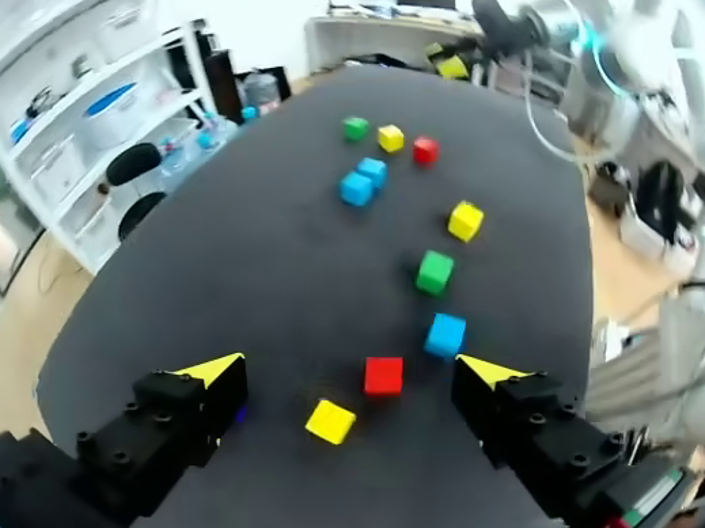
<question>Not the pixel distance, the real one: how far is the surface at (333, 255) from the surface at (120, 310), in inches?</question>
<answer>~12.4 inches</answer>
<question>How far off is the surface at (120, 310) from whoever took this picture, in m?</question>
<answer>The camera is 0.299 meters from the surface at (120, 310).</answer>
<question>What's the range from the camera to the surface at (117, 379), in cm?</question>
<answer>Approximately 24.5 centimeters.</answer>
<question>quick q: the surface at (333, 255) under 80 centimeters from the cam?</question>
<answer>Yes.</answer>
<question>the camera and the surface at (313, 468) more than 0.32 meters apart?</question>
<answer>No.</answer>
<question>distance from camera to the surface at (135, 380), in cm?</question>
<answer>Maybe 24.7 centimeters.</answer>
